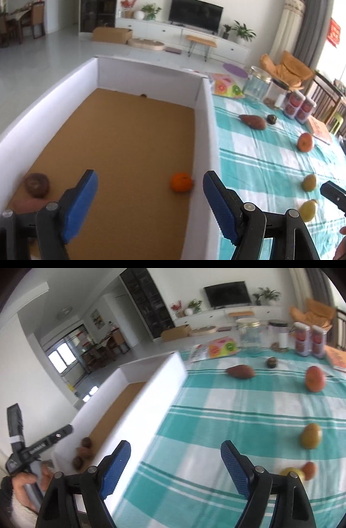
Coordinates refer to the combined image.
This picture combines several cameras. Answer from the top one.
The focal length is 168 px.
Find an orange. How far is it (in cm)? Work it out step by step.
Position in the image: (181, 182)
Endpoints: (169, 182), (193, 182)
Size in the image = 193 - 169 = 24 px
Actual size ~ 3.8 cm
Distance from the camera = focal length * actual size / size in the image = 168 * 3.8 / 24 = 26.6 cm
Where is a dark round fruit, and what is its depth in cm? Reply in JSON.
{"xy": [37, 185], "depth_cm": 20.8}
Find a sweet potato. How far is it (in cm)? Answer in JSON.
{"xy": [25, 204], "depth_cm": 19.0}
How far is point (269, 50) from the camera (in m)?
2.220
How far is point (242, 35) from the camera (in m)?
2.183
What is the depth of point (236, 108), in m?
0.502
